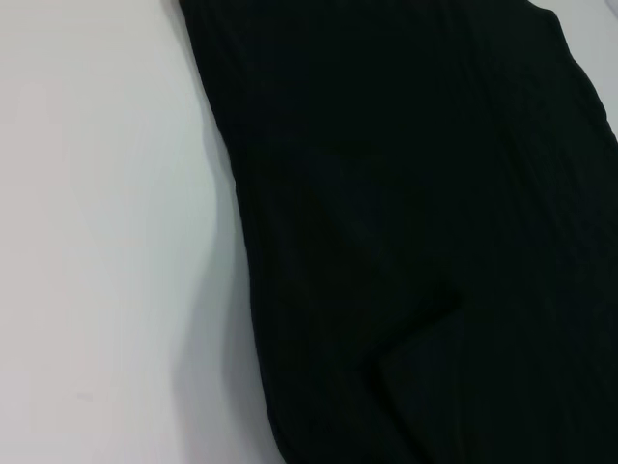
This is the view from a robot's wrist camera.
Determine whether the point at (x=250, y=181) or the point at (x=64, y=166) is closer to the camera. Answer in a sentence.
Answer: Of the point at (x=250, y=181) and the point at (x=64, y=166), the shallower in depth is the point at (x=64, y=166).
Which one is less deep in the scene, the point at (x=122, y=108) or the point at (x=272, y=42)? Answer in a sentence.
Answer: Comparing the point at (x=122, y=108) and the point at (x=272, y=42), the smaller distance from the camera belongs to the point at (x=122, y=108).
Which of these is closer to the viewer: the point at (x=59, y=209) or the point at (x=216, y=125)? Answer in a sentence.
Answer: Comparing how far the point at (x=59, y=209) and the point at (x=216, y=125) are from the camera, the nearer is the point at (x=59, y=209).
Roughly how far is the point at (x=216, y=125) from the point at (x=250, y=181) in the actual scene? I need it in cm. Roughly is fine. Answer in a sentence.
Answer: The point at (x=250, y=181) lies at a distance from the point at (x=216, y=125) of about 3 cm.
